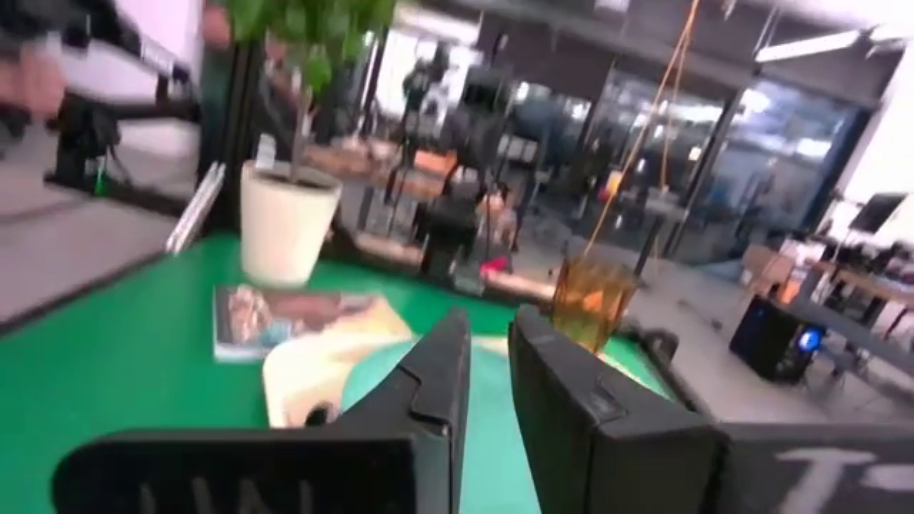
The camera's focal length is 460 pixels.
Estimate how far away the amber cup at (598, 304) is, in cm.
50.5
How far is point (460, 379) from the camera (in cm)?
7.2
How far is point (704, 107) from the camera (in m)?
4.204
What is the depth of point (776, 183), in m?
4.424
